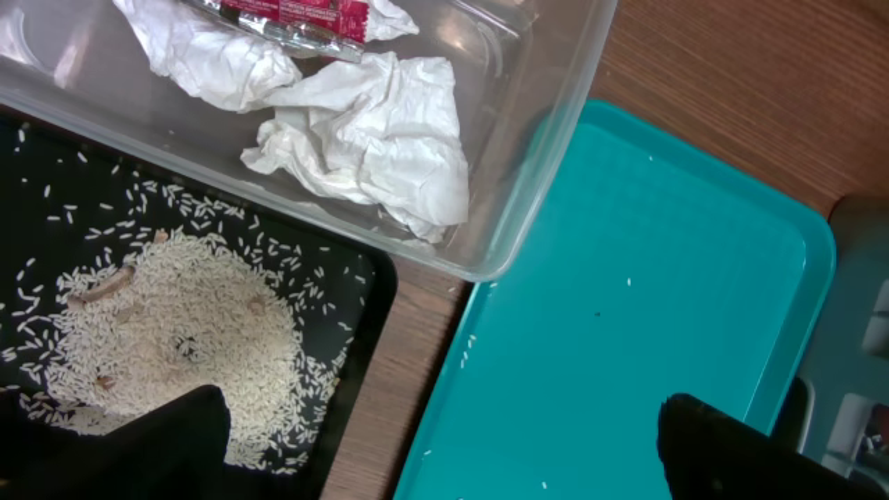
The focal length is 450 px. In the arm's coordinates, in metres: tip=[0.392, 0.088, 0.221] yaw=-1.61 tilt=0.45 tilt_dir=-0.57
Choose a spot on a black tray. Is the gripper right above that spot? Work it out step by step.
Black tray: at (368, 279)
Going straight down, the gripper lands at: (367, 276)
Gap right in the image ≈ 0.000 m
Gap up in the image ≈ -0.002 m
Image right, in the arm's axes = (cos(yaw), sin(yaw)) = (cos(-1.61), sin(-1.61)) = (-0.039, -0.999)
Image up, in the arm's axes = (-sin(yaw), cos(yaw)) = (0.999, -0.039)
Move = gap right · image right + gap up · image up = 0.000 · (-0.039, -0.999) + (-0.002) · (0.999, -0.039) = (-0.002, 0.000) m
New position = tip + move = (0.392, 0.088) + (-0.002, 0.000) = (0.390, 0.088) m
Distance to move = √((-0.002)² + 0.000²) = 0.002 m
Lined up (within 0.02 m)? 0.002 < 0.02, so yes
